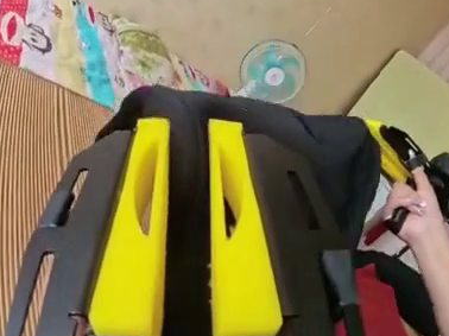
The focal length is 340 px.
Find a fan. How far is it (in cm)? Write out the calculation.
Location: (271, 70)
Edges: (242, 65), (304, 76)
Span in pixels = √((304 - 242)² + (76 - 65)²) = 63 px
Physical span ≈ 32.8 cm
Distance from the camera = focal length × physical span / span in pixels = 340 × 32.8 / 63 = 177.0 cm
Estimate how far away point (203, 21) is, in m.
1.68
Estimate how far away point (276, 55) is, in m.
1.65
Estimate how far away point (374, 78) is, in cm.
248.6
